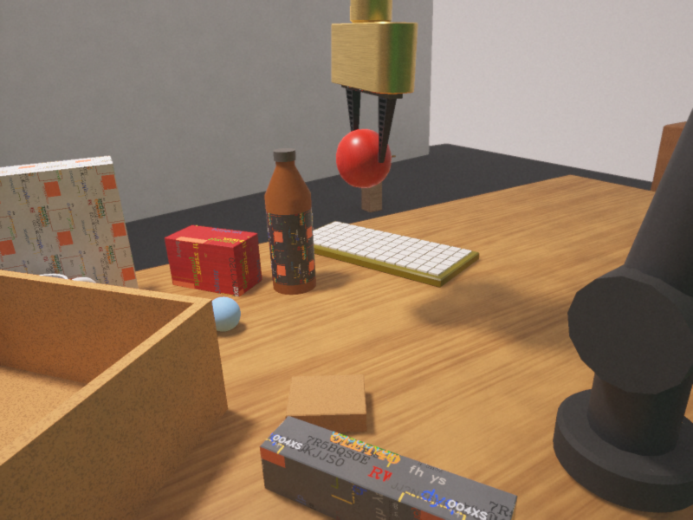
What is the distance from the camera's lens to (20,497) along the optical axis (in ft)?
0.95

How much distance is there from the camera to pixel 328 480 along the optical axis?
1.198ft

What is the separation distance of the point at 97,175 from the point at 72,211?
0.06 meters

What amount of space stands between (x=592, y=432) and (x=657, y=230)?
0.570 feet

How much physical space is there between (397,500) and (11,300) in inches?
17.47

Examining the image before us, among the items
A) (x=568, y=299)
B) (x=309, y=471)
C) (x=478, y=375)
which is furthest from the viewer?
(x=568, y=299)

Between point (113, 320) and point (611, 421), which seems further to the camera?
point (113, 320)

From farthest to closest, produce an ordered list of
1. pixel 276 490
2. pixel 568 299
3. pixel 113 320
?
1. pixel 568 299
2. pixel 113 320
3. pixel 276 490

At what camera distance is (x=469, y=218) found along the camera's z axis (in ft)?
3.37

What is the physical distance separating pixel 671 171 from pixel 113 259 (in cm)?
63.1

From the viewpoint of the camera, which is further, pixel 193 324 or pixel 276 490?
pixel 193 324

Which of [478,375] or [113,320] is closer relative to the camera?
[113,320]

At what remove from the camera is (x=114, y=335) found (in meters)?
0.50

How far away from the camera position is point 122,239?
0.68 m

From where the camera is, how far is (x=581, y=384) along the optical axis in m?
0.52

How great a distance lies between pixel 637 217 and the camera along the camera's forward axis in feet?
3.29

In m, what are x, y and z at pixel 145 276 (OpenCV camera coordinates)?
(-0.319, 0.027, 0.808)

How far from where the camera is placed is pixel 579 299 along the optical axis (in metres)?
0.37

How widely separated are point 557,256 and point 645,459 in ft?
1.63

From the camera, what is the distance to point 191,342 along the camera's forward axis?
0.43 meters

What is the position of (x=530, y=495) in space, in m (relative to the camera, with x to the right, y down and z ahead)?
(0.142, 0.181, 0.392)

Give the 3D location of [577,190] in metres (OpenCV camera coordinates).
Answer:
(0.543, -0.164, 1.199)

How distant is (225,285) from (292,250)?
0.11m
